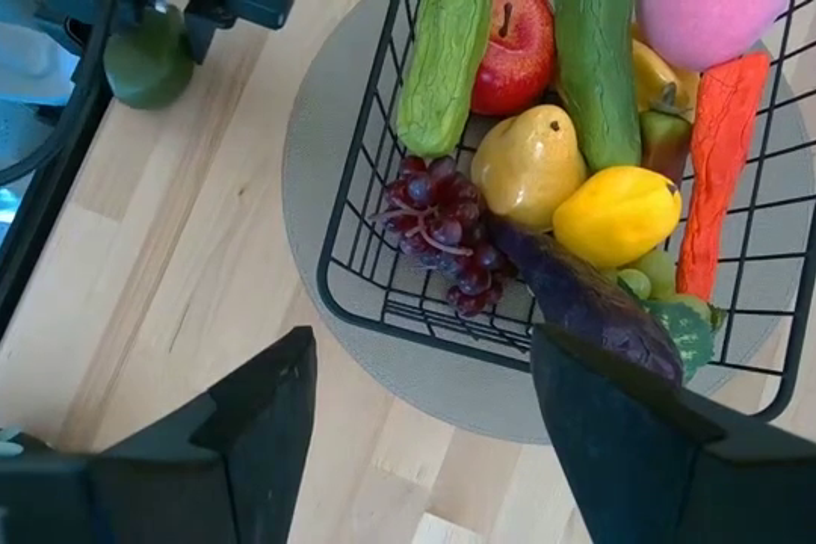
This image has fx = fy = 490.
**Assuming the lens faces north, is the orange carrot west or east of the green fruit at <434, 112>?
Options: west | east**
east

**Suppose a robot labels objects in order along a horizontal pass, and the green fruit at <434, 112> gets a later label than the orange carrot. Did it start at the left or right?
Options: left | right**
right

